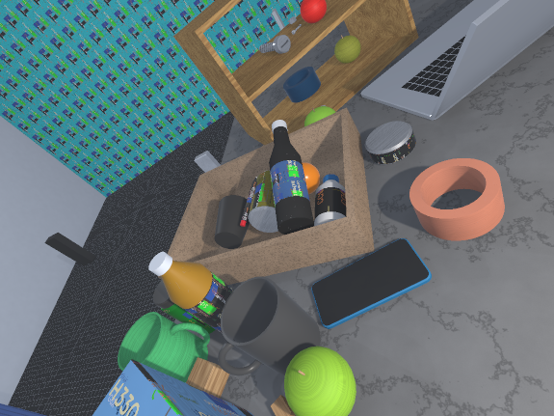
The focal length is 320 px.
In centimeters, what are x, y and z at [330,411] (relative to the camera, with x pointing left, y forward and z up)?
(-5.4, 32.2, -20.4)

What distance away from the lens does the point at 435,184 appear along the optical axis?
0.464 m

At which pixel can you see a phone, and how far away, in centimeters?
(369,283), 44.1 centimeters

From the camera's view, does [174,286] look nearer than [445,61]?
Yes

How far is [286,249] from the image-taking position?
0.501m

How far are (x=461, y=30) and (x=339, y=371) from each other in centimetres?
75.7

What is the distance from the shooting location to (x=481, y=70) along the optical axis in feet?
1.733

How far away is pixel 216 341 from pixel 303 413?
242 millimetres

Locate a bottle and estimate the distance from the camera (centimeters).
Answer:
(329, 201), 51.6 centimeters

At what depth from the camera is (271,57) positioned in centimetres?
79.4

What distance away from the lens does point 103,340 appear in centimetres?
227.0

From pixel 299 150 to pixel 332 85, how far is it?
288mm

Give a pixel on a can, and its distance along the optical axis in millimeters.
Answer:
(390, 142), 562 millimeters

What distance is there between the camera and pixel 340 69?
3.019 feet

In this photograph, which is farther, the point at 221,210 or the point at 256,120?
the point at 256,120

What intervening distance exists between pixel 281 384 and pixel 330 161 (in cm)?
43.0

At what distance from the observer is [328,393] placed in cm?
32.4

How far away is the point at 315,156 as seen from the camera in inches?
28.25

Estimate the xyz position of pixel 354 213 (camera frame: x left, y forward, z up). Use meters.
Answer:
(-0.107, 0.445, -0.008)

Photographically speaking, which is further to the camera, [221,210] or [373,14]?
[373,14]
